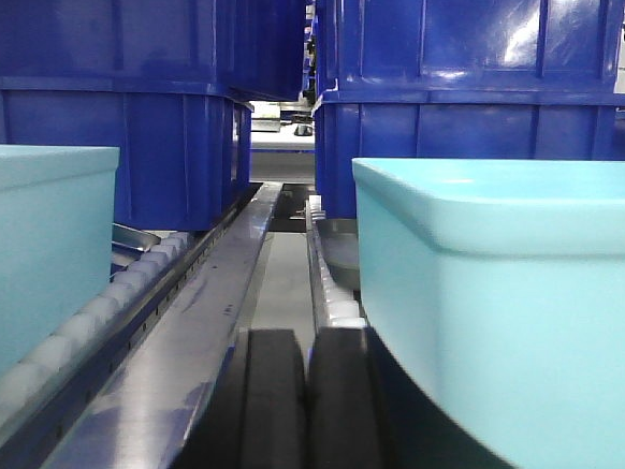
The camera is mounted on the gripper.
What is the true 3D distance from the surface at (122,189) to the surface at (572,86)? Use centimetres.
around 52.2 centimetres
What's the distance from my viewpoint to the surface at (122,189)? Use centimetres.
around 58.8 centimetres
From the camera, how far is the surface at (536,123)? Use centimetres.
around 62.7 centimetres
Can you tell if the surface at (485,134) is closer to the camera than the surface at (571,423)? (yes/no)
no
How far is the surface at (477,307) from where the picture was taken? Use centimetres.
around 19.3 centimetres
